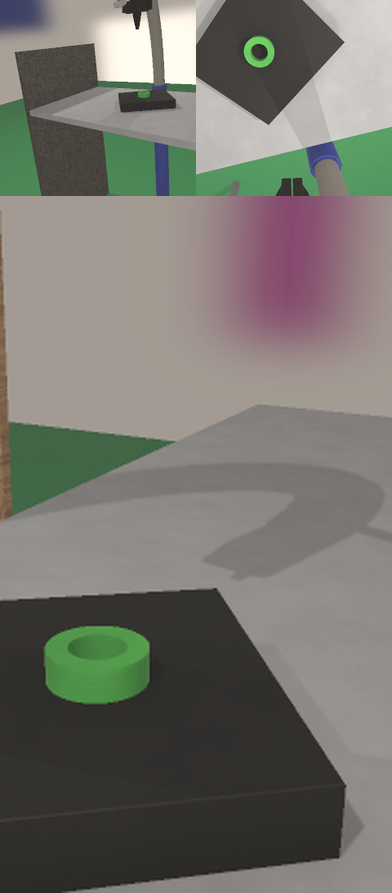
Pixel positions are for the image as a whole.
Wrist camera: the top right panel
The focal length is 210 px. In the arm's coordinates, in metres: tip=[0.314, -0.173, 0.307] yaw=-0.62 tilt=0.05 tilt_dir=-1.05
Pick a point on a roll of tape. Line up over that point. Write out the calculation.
Roll of tape: at (252, 58)
Spot straight below the gripper: (282, 63)
Gap right in the image ≈ -0.054 m
Gap up in the image ≈ 0.015 m
Image right, in the arm's axes = (cos(yaw), sin(yaw)) = (cos(-0.62), sin(-0.62)) = (0.814, -0.581)
Image up, in the arm's axes = (-sin(yaw), cos(yaw)) = (0.581, 0.814)
Move = gap right × image right + gap up × image up = -0.054 × (0.814, -0.581) + 0.015 × (0.581, 0.814) = (-0.035, 0.044) m
Target = tip + move = (0.314, -0.173) + (-0.035, 0.044) = (0.279, -0.129) m
Distance to move = √((-0.035)² + 0.044²) = 0.056 m
Lined up to begin with (within 0.02 m)? 0.056 ≥ 0.02, so no
